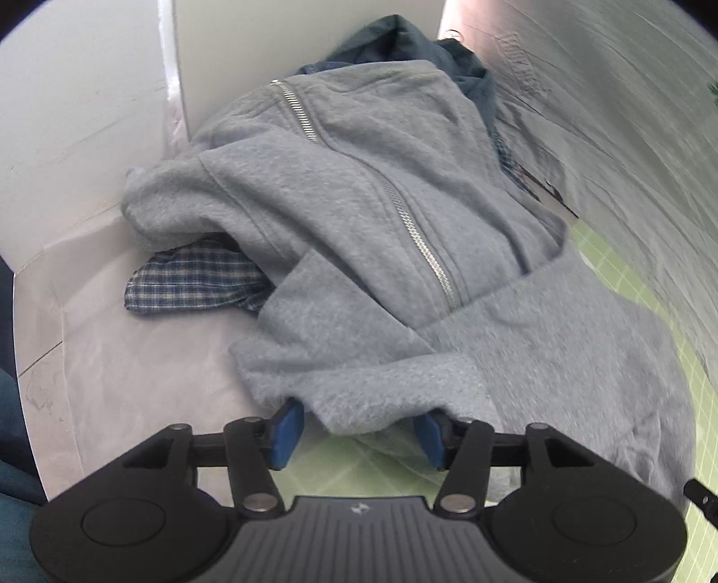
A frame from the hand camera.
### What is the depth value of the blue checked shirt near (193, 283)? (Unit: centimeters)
It's 23.3 cm away.

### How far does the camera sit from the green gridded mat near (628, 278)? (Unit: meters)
Somewhere near 0.356 m.

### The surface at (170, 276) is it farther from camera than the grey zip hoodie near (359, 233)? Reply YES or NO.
YES

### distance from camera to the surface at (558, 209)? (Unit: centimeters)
Around 40.3 cm.

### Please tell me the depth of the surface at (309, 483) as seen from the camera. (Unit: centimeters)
The camera is 18.0 cm from the surface at (309, 483).

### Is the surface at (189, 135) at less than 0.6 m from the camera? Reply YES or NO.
YES

